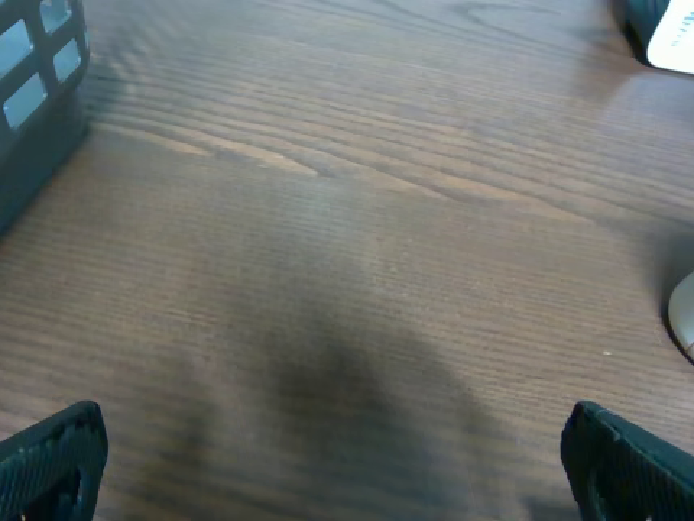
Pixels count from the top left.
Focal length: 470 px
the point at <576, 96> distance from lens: 0.351 m.
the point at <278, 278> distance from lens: 0.213 m.
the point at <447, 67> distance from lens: 0.350 m.
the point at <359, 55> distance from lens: 0.341 m.
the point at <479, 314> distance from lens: 0.218 m.
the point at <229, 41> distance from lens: 0.329 m.
